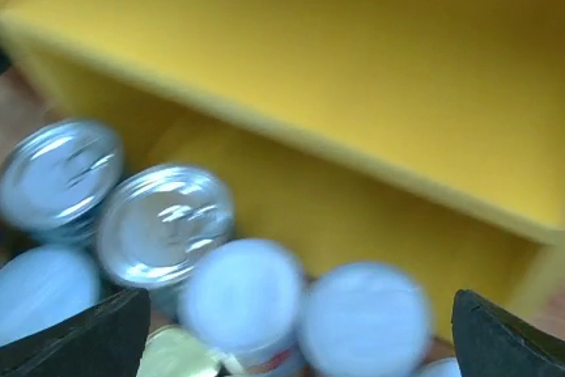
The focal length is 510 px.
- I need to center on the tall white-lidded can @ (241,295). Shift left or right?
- Left
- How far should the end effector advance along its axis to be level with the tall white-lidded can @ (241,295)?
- 7.1 centimetres
